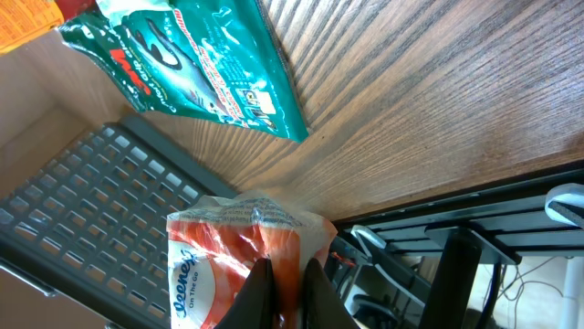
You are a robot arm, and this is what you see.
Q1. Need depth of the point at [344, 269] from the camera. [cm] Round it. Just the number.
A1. 43

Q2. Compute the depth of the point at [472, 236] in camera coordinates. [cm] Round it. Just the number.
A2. 22

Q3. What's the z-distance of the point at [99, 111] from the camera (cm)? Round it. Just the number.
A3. 65

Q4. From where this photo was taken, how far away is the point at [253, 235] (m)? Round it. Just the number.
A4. 0.10

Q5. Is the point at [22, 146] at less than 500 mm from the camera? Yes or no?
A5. no

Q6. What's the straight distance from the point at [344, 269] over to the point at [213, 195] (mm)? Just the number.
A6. 269

